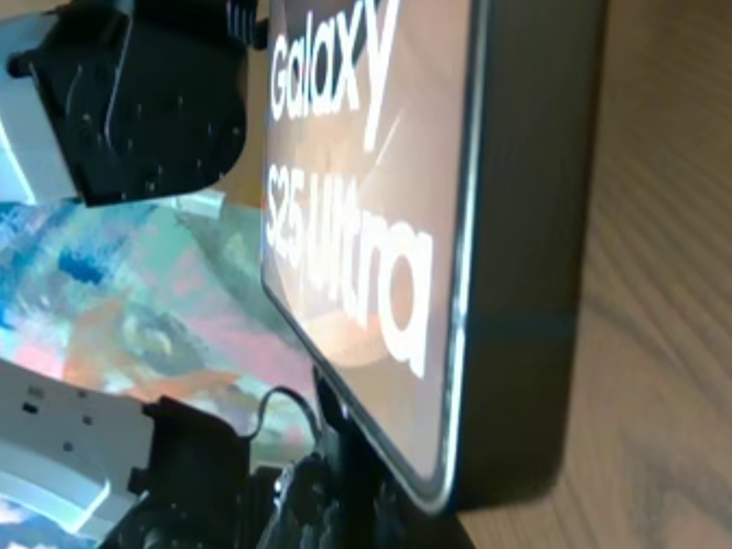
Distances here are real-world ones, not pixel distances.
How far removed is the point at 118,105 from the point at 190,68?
0.03 m

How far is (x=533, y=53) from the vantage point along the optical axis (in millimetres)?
41

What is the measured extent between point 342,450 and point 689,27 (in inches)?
10.01

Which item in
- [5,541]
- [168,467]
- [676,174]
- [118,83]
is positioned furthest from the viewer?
[5,541]

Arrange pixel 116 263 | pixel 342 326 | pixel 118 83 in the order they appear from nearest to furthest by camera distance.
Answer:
pixel 342 326
pixel 118 83
pixel 116 263

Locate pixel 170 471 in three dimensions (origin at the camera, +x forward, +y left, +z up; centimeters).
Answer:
(37.7, 10.5, -10.5)

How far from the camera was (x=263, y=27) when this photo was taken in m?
0.18

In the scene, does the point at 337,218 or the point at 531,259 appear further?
the point at 337,218

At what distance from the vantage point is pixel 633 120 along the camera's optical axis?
29.6cm

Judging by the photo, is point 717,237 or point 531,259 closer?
point 531,259

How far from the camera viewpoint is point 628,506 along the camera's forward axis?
25.6 centimetres

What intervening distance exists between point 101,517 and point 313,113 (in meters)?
0.34

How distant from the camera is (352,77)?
0.215 ft

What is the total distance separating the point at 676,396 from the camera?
0.24 m

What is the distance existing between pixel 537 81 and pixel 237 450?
1.322 ft

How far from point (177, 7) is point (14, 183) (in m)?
0.08

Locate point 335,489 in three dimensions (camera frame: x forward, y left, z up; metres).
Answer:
(0.082, 0.004, -0.025)

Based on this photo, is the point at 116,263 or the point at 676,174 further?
the point at 116,263

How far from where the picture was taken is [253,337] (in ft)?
3.46

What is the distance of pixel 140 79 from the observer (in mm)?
212

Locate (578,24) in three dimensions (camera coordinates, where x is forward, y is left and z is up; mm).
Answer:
(41, -12, 14)

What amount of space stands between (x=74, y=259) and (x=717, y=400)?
0.89 metres

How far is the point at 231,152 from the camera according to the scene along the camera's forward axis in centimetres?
23.1
